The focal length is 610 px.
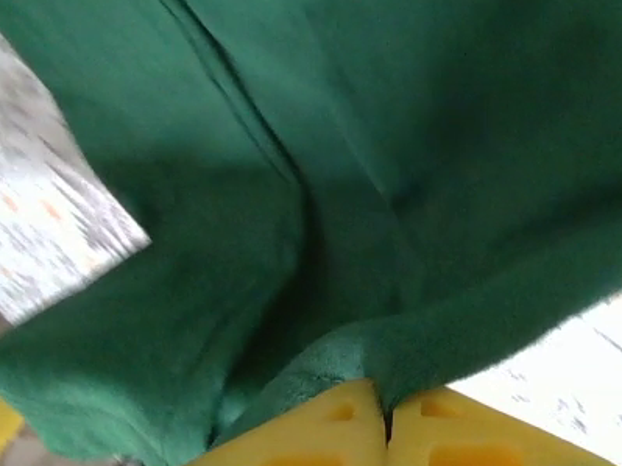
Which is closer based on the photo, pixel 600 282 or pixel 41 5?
pixel 600 282

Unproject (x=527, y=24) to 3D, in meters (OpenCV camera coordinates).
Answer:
(0.051, -0.049, 0.136)

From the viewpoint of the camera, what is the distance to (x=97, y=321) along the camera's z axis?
22.4 centimetres

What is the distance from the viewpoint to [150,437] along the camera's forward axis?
205mm

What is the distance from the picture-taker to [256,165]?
23.4 cm

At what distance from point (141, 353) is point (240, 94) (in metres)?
0.093

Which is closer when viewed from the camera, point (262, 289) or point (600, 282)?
point (600, 282)

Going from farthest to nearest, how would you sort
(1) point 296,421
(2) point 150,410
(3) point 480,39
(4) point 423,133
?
1. (2) point 150,410
2. (4) point 423,133
3. (3) point 480,39
4. (1) point 296,421

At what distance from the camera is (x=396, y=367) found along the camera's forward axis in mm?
88

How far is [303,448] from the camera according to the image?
0.074 m

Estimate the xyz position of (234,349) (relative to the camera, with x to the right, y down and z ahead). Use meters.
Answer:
(-0.024, 0.037, 0.204)

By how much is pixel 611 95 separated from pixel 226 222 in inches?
5.98

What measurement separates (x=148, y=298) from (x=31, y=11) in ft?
0.446

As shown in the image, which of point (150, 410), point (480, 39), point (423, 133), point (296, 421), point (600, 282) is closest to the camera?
point (296, 421)

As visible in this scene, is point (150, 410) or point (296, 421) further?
point (150, 410)

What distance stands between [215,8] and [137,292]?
105 mm

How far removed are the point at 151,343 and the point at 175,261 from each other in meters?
0.038

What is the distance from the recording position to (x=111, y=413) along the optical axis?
0.710ft

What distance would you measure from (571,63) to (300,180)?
11.2 centimetres

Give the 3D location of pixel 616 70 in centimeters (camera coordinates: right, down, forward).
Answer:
(6.9, -3.6, 12.7)

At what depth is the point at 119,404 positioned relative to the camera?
0.208m

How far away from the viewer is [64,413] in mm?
232

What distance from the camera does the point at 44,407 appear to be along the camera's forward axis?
0.770ft
